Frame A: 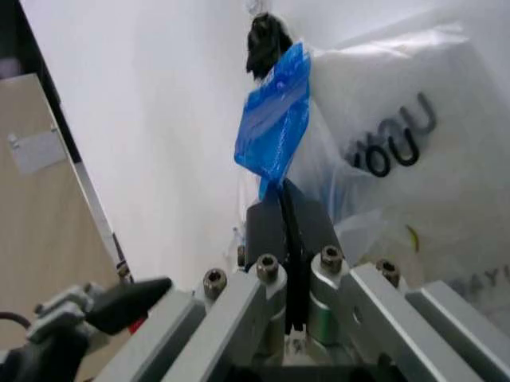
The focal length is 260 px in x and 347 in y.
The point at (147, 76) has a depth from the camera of 54.9cm.
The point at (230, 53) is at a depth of 39.6cm.
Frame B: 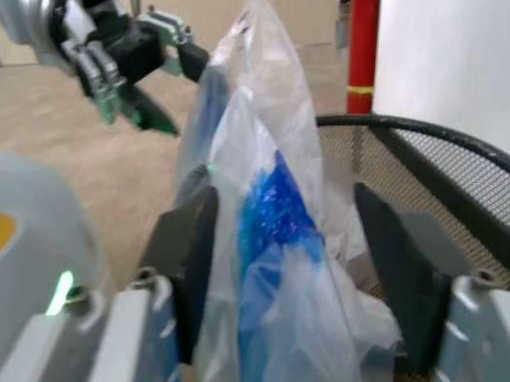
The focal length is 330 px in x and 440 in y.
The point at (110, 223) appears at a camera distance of 78.5cm.
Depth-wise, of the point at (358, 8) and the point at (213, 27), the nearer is the point at (358, 8).
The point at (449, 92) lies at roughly 66.6cm from the camera.
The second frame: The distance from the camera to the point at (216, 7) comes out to 200.5cm.
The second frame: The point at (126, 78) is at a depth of 30.0cm.
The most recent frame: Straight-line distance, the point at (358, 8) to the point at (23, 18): 91.1cm.
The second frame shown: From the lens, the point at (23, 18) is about 36.1cm away.
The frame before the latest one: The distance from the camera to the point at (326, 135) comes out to 30.8cm.
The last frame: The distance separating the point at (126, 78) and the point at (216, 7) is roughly 187.2cm.
